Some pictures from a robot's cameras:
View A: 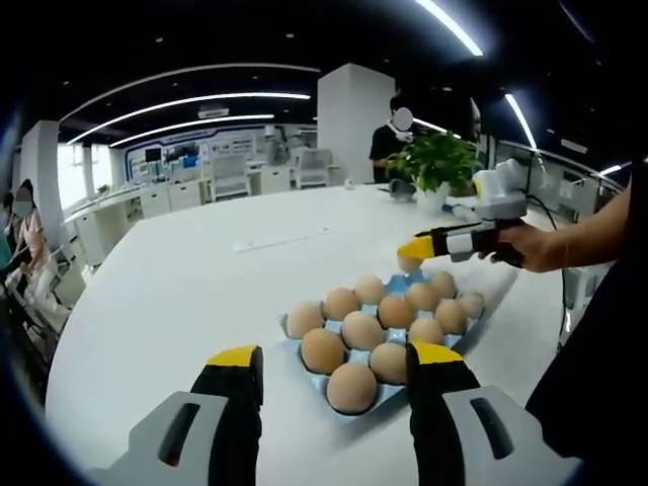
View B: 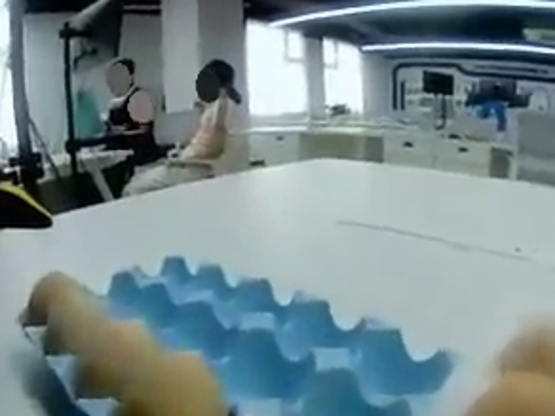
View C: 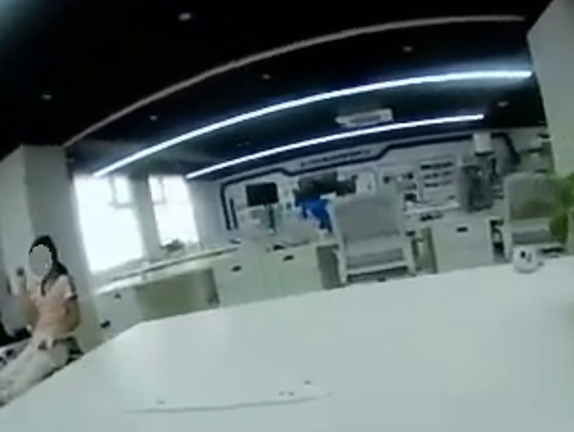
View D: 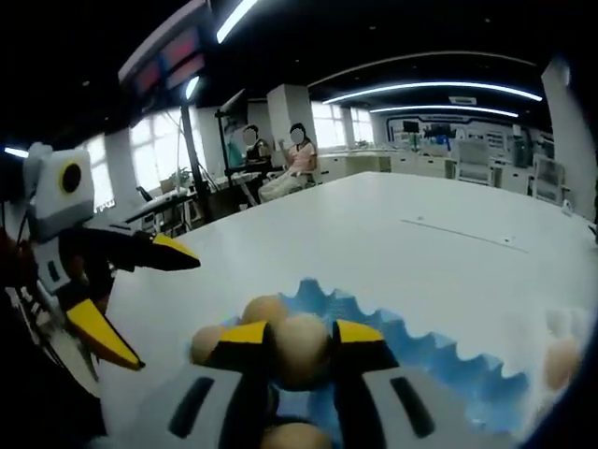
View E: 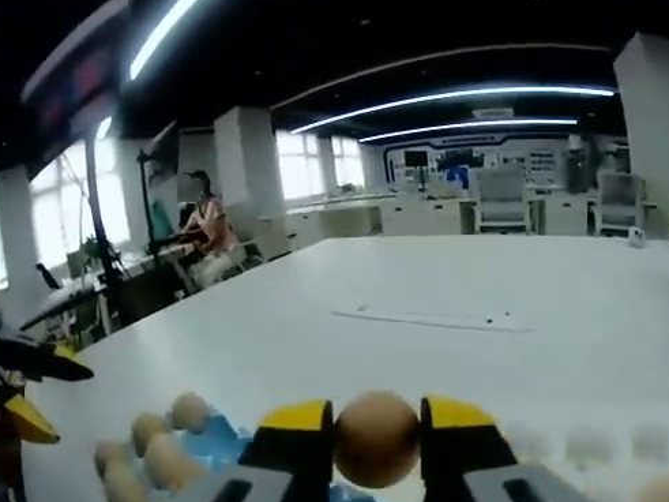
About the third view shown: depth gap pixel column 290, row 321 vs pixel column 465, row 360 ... 0.383 meters
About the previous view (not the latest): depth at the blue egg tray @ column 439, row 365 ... 0.086 meters
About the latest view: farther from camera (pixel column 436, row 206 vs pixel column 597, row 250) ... pixel column 436, row 206
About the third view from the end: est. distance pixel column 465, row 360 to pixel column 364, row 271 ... 2.141 meters
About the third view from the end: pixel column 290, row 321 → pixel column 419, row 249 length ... 2.011 meters
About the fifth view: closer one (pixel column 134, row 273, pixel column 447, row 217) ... pixel column 134, row 273
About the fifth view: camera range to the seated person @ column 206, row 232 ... 2.150 meters
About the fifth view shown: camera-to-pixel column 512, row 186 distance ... 1.967 meters
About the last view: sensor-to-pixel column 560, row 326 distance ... 0.273 meters
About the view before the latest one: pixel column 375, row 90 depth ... 3.796 meters
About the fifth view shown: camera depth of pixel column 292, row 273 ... 0.750 meters
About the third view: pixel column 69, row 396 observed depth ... 0.617 meters
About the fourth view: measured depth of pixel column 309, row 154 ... 2.185 meters
